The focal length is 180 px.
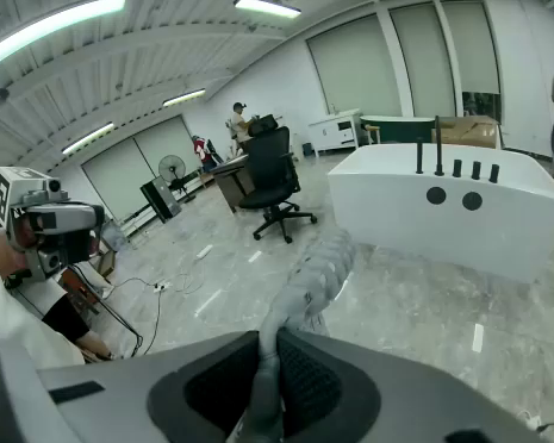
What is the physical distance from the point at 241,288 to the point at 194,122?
19.668 feet

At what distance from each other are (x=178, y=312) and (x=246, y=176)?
5.329 ft

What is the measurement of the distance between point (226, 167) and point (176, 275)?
1.449 metres

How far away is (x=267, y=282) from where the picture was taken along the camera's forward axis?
1.325 metres

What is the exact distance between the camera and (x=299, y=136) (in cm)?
436.3

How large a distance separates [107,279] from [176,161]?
3.511 meters

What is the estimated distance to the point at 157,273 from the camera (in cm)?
201.6

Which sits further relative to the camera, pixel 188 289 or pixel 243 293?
pixel 188 289

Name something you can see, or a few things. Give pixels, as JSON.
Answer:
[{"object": "bathtub", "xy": [455, 208]}, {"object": "mat", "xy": [317, 269]}]

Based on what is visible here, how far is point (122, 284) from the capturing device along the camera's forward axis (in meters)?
2.138

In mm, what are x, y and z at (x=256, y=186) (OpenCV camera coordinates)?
(-222, -393, 1997)

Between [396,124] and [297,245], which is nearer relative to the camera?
[297,245]

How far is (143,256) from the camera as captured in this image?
2703mm

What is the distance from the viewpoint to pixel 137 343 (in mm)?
1099

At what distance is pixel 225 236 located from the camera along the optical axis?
7.300 feet

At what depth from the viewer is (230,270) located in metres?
1.600

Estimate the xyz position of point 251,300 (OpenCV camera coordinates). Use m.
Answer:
(-0.179, 0.571, 1.214)

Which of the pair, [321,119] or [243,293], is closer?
[243,293]
